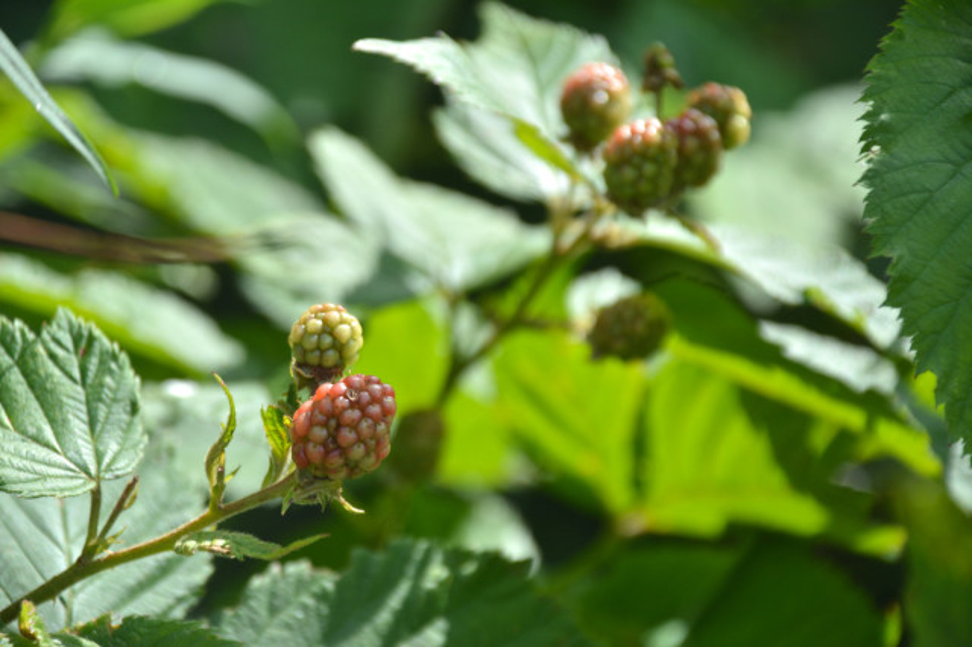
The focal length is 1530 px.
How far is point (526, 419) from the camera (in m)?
0.340
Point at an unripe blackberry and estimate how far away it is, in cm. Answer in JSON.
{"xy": [343, 429], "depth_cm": 19.5}
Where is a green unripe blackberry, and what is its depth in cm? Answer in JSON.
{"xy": [640, 164], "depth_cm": 24.4}
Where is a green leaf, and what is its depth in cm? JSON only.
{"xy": [779, 272], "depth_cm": 27.3}
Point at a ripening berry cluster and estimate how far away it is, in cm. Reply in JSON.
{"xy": [652, 138], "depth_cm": 24.2}
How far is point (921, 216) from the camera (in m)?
0.222
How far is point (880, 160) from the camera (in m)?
0.221
